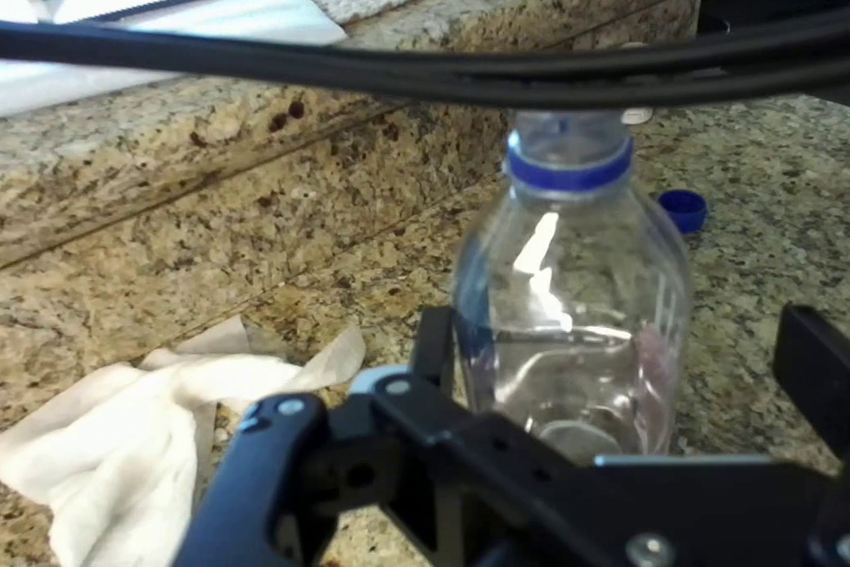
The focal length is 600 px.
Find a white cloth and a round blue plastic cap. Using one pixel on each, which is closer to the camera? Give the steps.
White cloth: at (98, 457), depth ~ 26.4 cm
Round blue plastic cap: at (684, 204), depth ~ 38.9 cm
Depths: 26.4 < 38.9
Closer: white cloth
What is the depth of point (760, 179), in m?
0.42
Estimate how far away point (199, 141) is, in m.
0.28
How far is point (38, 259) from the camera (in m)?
0.26
